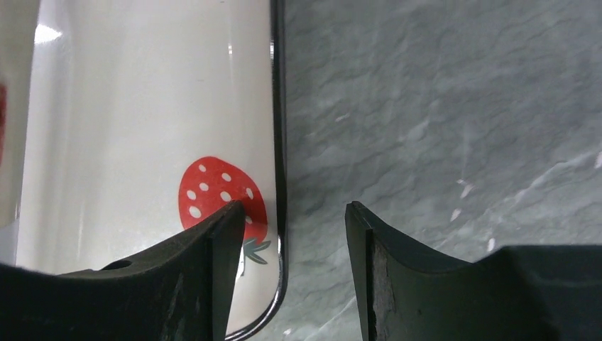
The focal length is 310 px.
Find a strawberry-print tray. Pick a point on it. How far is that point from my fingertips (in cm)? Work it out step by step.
Where the fingertips would meet: at (294, 207), depth ≈ 14.9 cm
Strawberry-print tray: at (153, 145), depth ≈ 14.1 cm
Forward = object depth - fingertip depth = 14.1 - 14.9 = -0.8 cm
Right of the fingertips ≈ -6.4 cm
Down from the fingertips ≈ -2.9 cm
Straight-line distance = √(forward² + right² + down²) = √((-0.8)² + (-6.4)² + (-2.9)²) = 7.1 cm
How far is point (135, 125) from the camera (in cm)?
13.8
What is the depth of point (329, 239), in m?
0.17
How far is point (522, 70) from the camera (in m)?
0.15
